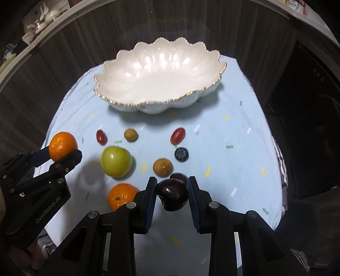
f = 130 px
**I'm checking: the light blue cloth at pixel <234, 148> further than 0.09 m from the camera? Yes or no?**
yes

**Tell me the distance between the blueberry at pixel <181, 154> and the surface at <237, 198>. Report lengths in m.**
The distance is about 0.108 m.

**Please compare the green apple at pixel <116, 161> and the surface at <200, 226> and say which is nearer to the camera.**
The surface at <200, 226> is closest.

